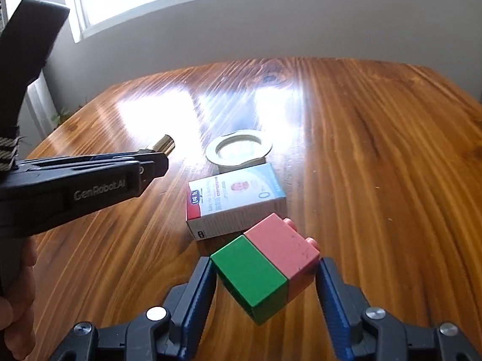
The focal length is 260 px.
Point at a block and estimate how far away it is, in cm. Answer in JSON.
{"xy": [252, 279], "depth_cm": 10.3}
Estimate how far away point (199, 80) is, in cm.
52.7
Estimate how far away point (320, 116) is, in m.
0.33
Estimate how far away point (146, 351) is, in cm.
5.7
